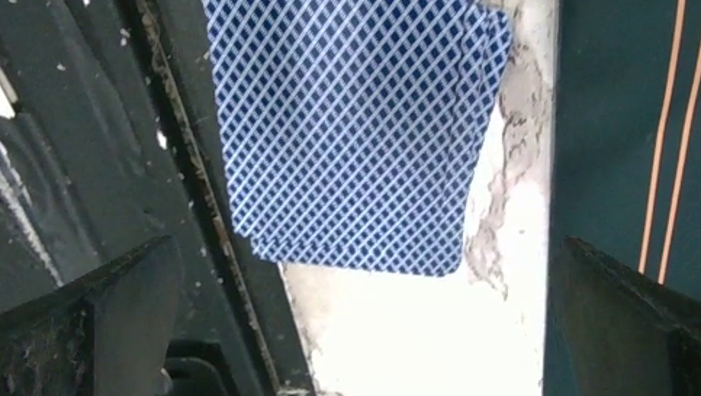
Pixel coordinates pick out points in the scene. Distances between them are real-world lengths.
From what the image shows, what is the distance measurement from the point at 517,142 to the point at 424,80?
0.159ft

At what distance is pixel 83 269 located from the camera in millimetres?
246

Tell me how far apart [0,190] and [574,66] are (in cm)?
19.3

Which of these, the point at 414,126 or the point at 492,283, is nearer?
the point at 414,126

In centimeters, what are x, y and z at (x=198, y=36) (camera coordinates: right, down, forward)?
(-4.4, -4.7, 18.3)

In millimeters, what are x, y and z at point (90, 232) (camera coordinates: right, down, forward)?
(-94, 12, 236)

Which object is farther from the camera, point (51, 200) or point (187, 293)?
point (187, 293)

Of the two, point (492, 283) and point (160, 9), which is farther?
point (492, 283)

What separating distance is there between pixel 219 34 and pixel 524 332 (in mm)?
159

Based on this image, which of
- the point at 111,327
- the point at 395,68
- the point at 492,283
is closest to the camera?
the point at 111,327

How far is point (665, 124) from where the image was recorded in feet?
0.581

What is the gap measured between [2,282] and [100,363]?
0.169 meters

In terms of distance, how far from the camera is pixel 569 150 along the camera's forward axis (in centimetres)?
18.6

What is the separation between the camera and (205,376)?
0.271 metres

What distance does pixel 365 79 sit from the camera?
15.9cm

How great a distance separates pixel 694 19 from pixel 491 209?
3.28 inches

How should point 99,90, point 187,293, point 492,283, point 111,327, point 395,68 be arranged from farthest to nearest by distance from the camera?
point 187,293, point 492,283, point 99,90, point 395,68, point 111,327

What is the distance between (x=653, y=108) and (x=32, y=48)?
184 mm

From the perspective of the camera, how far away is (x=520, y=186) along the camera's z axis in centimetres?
19.9

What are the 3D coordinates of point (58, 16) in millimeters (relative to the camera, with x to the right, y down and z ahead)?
(-84, -53, 185)

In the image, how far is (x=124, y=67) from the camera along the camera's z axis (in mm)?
192

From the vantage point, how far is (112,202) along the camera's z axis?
226 millimetres

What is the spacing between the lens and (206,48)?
18.5 cm
